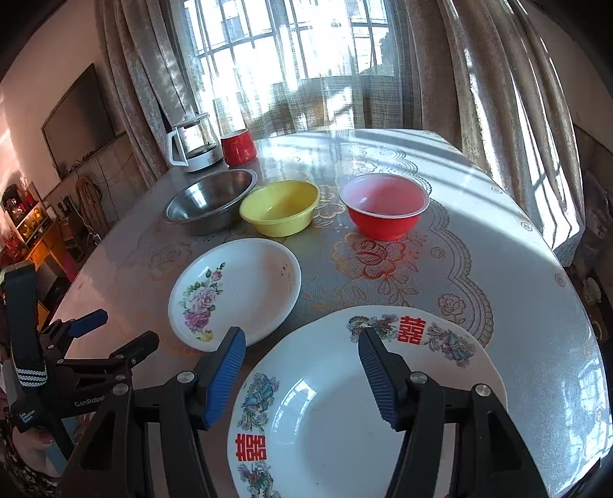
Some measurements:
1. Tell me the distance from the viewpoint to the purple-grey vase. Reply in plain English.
I'd need a view that shows the purple-grey vase, and this one doesn't.
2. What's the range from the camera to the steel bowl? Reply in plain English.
412 millimetres from the camera.
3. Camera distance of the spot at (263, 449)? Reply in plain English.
About 124 millimetres from the camera.
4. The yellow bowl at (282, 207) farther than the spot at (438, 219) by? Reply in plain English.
It's 63 millimetres farther away.
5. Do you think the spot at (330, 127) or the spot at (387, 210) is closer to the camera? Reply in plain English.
It looks like the spot at (387, 210) is nearer.
